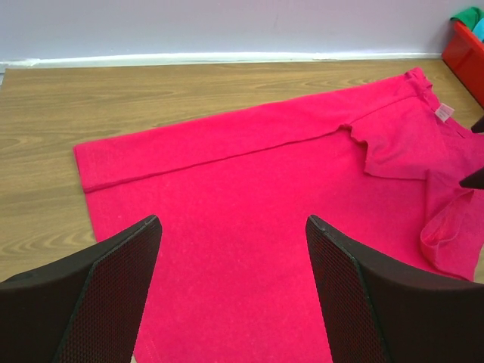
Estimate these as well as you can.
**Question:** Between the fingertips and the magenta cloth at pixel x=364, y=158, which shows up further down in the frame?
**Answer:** the fingertips

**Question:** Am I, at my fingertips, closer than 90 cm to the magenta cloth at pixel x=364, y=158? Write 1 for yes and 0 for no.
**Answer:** 1

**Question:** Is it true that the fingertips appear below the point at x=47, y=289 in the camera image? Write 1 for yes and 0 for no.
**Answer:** 0

